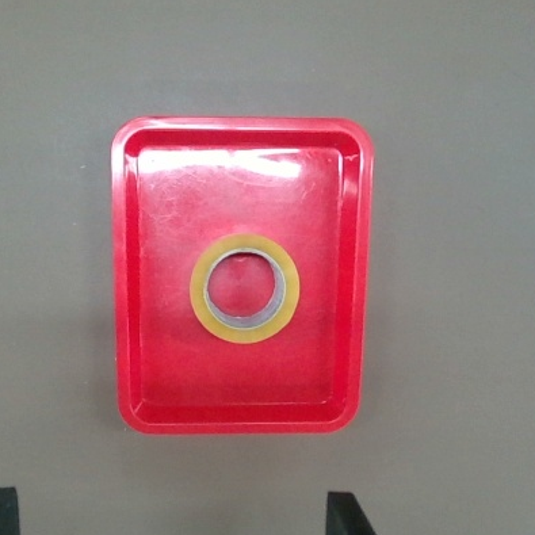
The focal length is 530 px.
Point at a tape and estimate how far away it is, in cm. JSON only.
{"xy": [255, 328], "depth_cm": 55.2}
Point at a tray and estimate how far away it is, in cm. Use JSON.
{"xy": [203, 186], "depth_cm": 55.4}
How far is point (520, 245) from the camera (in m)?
0.576
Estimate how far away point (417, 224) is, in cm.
56.8
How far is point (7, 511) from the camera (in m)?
0.144
